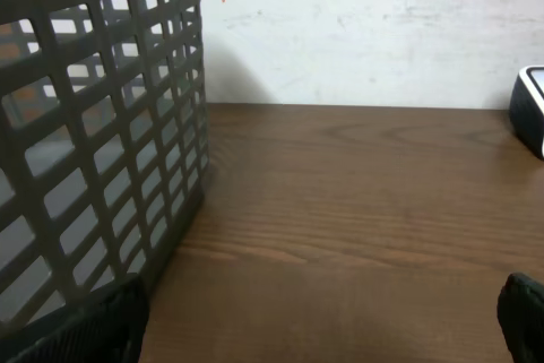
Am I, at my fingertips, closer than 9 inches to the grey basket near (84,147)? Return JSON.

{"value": true}

